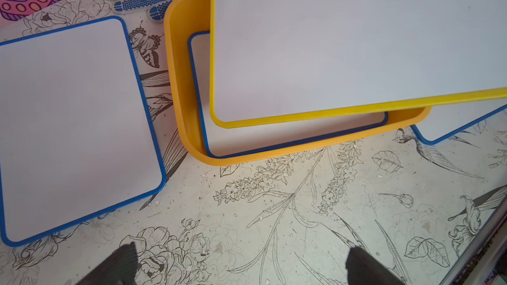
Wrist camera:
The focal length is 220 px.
What's the lateral misalignment of the blue-edged whiteboard located at column 78, row 163 relative to the jaws? (Unit: centimetres) Roughly is fine. Tell me briefly.
23 cm left.
vertical offset of the yellow tray located at column 187, row 14 from the tool axis in the gripper frame? (Unit: centimetres) Roughly is fine. Tell me briefly.
Go 10 cm up.
Is the yellow tray located at column 187, row 14 to the gripper's left or to its right? Tell me briefly.
Left, that's it.
If the gripper moves 21 cm in the direction it points, is it still short of the yellow tray located at column 187, row 14, or not?
yep
Tell me how far the end effector's fingertips are from the thin blue-rimmed white whiteboard located at column 449, row 119. (Unit: centimetres) Roughly is fine. Tell me briefly.
My estimate: 45 cm.
